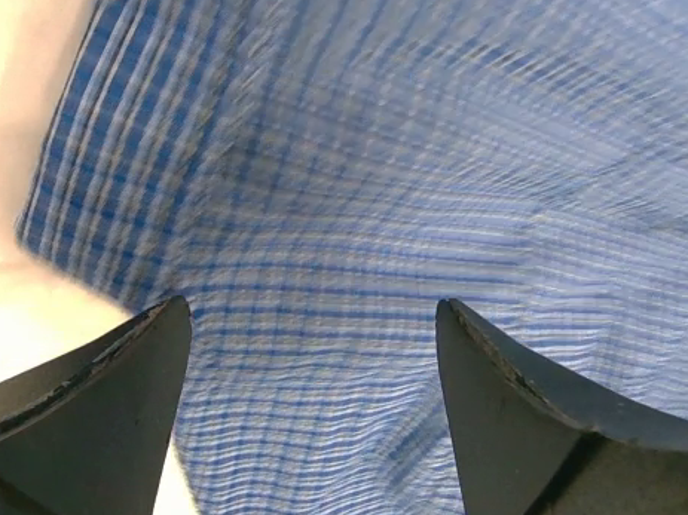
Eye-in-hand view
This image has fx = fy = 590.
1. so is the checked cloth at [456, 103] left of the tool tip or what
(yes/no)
No.
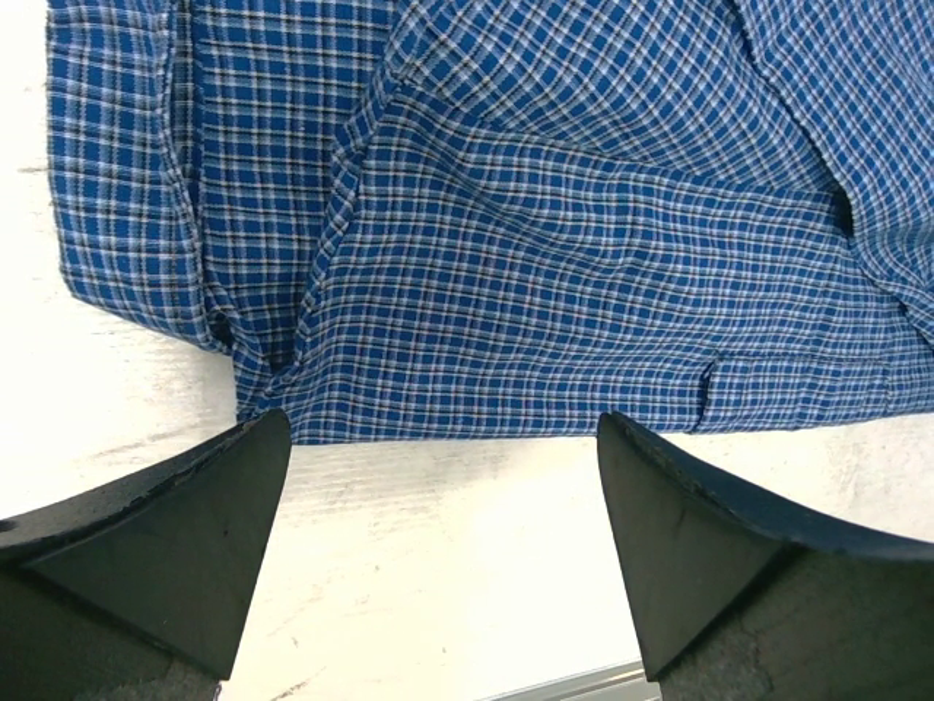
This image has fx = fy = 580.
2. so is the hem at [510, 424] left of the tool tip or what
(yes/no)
No.
